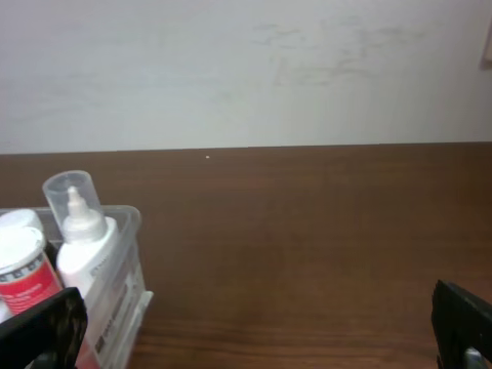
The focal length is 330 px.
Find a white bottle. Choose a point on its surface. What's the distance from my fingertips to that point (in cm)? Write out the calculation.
Where the fingertips would meet: pixel (244, 305), depth: about 9.5 cm
White bottle: pixel (89, 230), depth: about 23.6 cm
Ahead = object depth - fingertip depth = 23.6 - 9.5 = 14.1 cm
Right of the fingertips: about -11.1 cm
Down from the fingertips: about -0.1 cm
Straight-line distance = sqrt(ahead^2 + right^2 + down^2) = sqrt(14.1^2 + (-11.1)^2 + (-0.1)^2) = 17.9 cm
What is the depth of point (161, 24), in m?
0.544
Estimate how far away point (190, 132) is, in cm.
62.9
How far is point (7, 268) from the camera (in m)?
0.175
